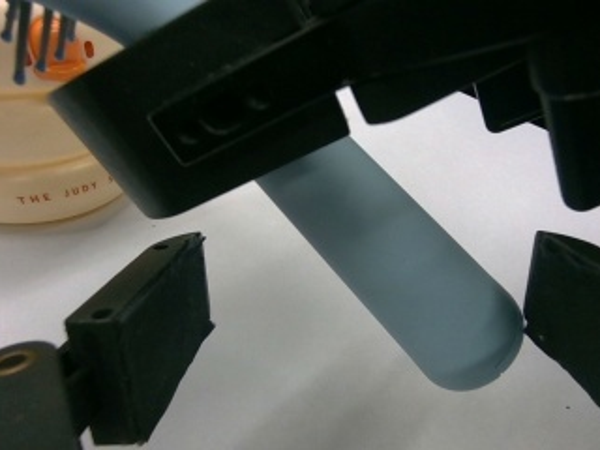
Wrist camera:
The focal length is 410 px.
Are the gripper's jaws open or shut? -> They are open.
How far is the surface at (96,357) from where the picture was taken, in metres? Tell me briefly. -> Maybe 0.070 m.
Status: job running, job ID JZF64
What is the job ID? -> The job ID is JZF64.
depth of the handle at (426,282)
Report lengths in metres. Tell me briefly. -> Estimated at 0.100 m.
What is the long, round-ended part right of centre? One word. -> Handle
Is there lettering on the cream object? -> Yes, there is.
